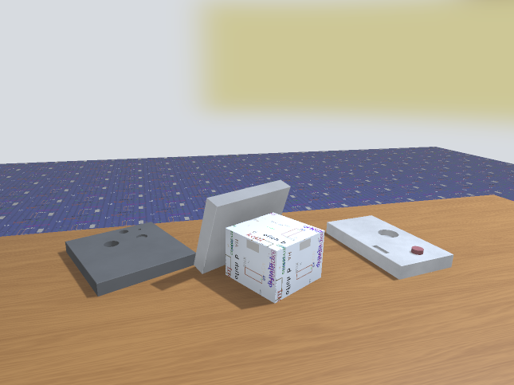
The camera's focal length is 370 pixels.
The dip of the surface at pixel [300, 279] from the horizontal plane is 90°.
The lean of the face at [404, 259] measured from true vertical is 90°.
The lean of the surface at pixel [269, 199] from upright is 17°.
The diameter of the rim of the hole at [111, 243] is 23 mm.
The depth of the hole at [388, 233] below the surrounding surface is 10 mm.
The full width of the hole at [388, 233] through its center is 33 mm.
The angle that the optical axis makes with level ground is 17°.
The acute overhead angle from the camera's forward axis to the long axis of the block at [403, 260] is 25°.
